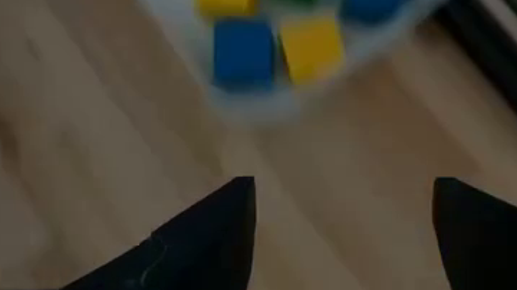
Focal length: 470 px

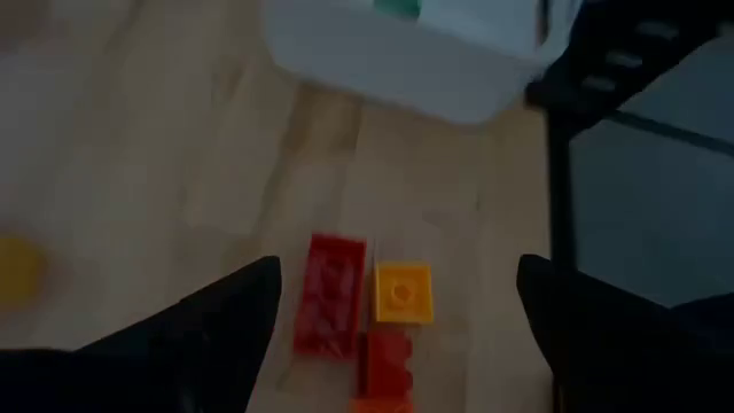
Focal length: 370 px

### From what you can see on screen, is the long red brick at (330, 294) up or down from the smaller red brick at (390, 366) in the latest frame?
up

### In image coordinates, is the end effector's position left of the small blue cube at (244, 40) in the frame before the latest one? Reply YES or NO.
NO

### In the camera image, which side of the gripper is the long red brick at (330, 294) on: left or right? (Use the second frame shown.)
left

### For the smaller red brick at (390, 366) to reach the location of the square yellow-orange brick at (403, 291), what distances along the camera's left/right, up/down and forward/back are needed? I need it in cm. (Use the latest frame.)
right by 0.9, up by 3.2, forward by 2.3

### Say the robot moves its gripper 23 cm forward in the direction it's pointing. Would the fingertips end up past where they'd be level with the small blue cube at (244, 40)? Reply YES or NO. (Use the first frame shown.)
YES

